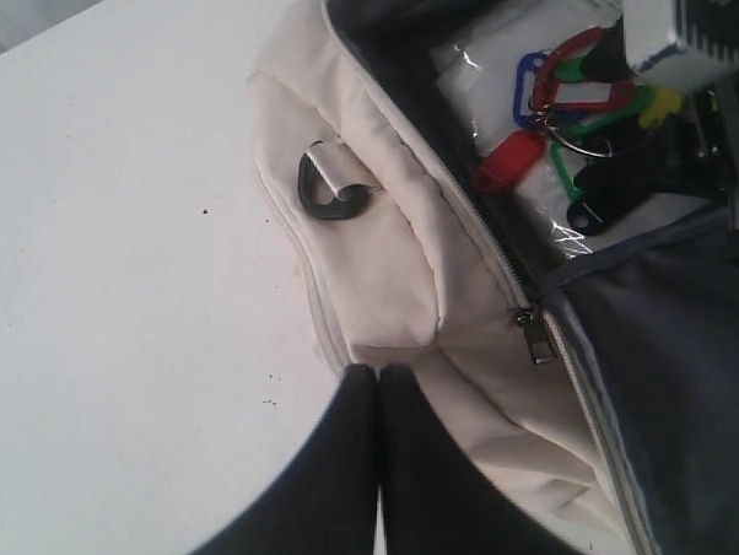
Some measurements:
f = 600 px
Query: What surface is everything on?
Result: A white, flat surface
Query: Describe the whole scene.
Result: An open cream bag with a dark grey lining lies on a white surface marked with a few small dark specks. Inside it are red, blue, green and yellow key tags on a metal ring, along with clear plastic and some black and white items. A dark gripper reaches in from the bottom of the view.
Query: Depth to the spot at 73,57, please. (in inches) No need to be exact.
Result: Around 23 inches.
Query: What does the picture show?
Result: A black gripper is over a white surface beside an open cream-coloured bag with colourful key tags and other items inside.
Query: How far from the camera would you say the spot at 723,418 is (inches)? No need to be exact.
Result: Around 10 inches.
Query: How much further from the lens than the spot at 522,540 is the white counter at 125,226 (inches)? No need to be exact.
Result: Around 17 inches.
